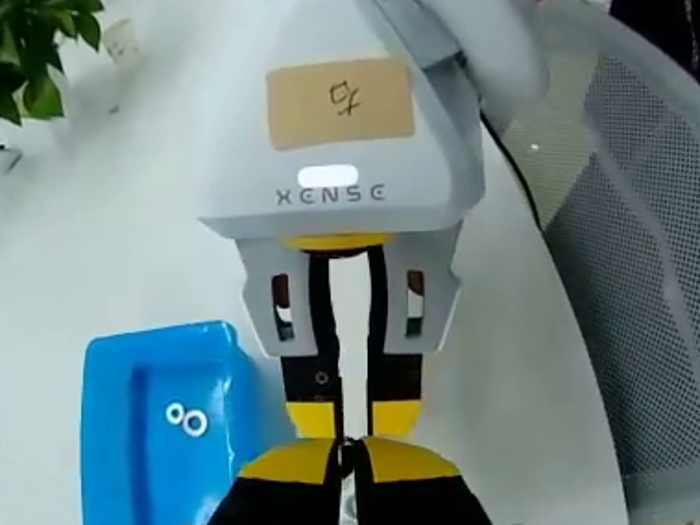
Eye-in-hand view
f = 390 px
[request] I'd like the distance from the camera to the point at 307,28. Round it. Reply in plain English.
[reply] 0.06 m or so.
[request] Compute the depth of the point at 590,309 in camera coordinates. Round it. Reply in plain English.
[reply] About 0.30 m from the camera.
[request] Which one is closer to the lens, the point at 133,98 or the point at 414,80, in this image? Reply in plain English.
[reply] Pretty sure it's the point at 414,80.
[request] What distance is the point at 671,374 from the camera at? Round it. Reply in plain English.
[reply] Roughly 0.20 m.
